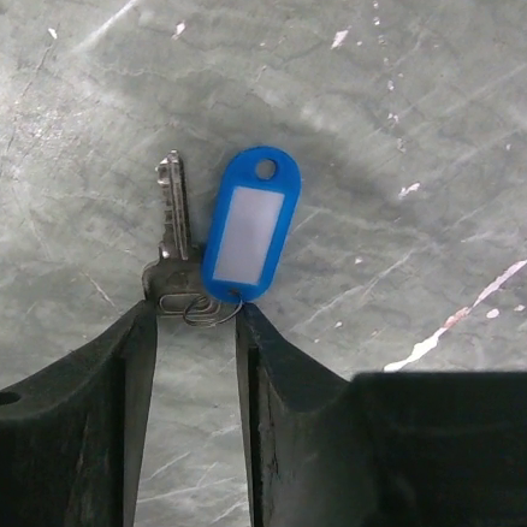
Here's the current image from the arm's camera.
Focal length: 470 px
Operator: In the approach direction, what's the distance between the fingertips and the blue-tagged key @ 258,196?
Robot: Around 1.4 centimeters.
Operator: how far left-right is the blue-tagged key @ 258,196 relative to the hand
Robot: Right 1.5 centimeters.
